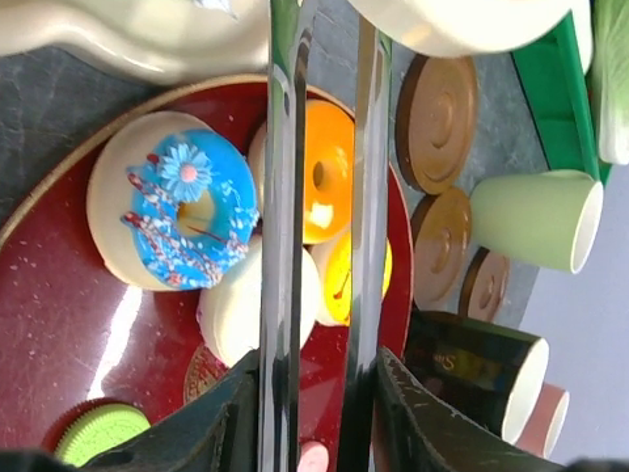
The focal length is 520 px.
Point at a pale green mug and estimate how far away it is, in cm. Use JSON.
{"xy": [539, 219], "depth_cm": 43.2}
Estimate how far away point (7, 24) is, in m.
0.147
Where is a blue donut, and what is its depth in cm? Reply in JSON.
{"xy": [191, 163], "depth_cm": 18.1}
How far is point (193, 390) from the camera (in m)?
0.259
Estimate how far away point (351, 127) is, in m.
0.258
